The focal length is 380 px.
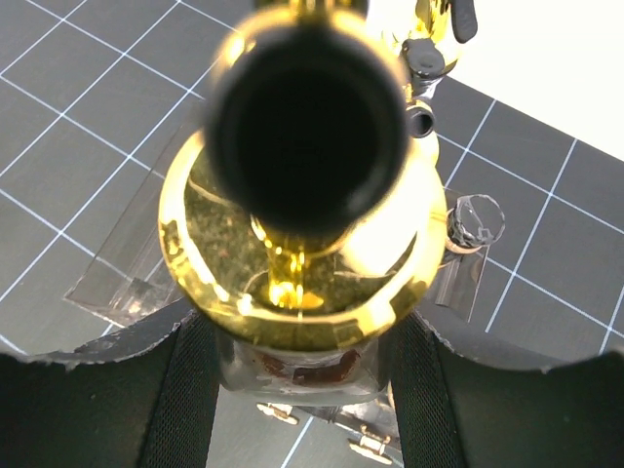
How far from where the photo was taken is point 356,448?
11.74 inches

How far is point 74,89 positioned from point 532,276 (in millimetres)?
565

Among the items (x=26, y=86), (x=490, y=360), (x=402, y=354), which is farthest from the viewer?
(x=26, y=86)

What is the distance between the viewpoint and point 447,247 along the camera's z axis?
0.325 m

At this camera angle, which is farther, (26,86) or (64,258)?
(26,86)

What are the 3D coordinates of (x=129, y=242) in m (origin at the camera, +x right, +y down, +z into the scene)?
(-0.192, 0.009, 0.395)

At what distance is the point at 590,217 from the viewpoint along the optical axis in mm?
415

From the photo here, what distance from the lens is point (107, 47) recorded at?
479 mm

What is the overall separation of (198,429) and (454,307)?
33.0 cm

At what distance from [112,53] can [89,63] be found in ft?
0.102

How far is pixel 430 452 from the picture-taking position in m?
0.080

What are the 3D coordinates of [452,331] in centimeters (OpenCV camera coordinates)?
(3.2, 2.3, 8.8)

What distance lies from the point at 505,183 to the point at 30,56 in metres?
0.594

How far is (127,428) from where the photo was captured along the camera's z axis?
0.062 m

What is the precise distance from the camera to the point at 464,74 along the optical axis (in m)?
0.471

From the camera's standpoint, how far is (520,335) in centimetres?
37.2

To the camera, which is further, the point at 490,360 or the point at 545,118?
the point at 545,118
